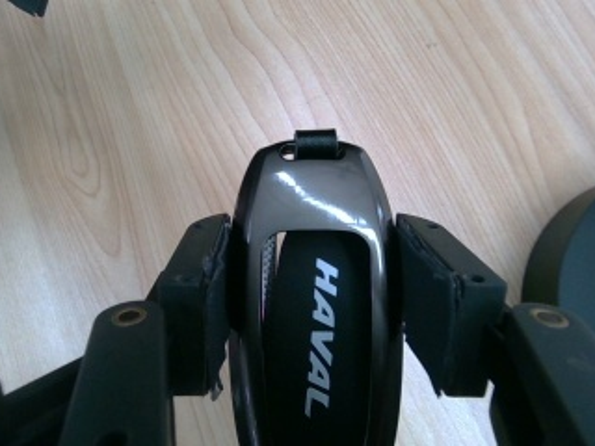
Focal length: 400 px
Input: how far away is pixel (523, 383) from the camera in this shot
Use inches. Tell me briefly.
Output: It's about 2.4 in away.
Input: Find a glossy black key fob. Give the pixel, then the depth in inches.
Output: (313, 279), 3.4 in
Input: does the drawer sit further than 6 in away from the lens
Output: The camera can't see the drawer from here.
